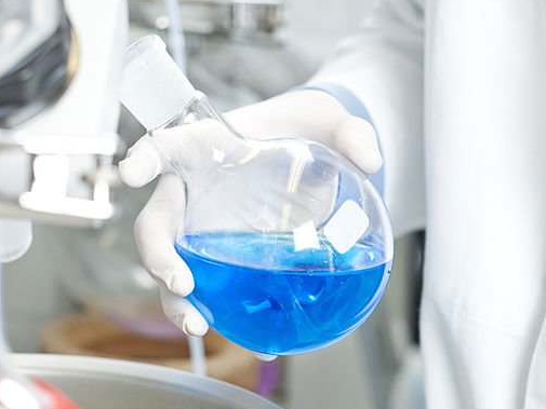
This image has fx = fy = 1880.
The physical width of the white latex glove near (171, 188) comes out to 0.099 m.
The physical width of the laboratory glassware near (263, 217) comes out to 0.092 m.
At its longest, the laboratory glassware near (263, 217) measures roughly 0.160 m.
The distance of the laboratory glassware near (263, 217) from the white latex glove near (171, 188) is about 0.093 m.
